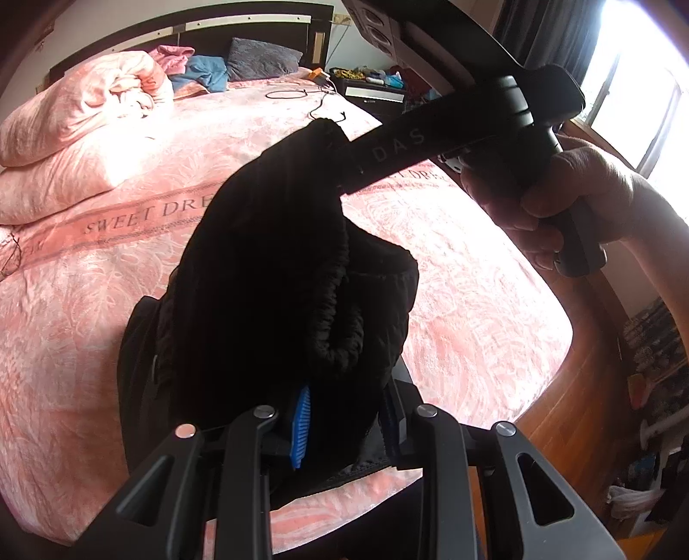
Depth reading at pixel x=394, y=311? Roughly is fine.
about 11 cm
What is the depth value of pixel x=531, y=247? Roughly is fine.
about 13 cm
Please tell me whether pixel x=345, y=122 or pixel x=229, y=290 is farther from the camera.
pixel x=345, y=122
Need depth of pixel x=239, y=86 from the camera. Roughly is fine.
about 98 cm
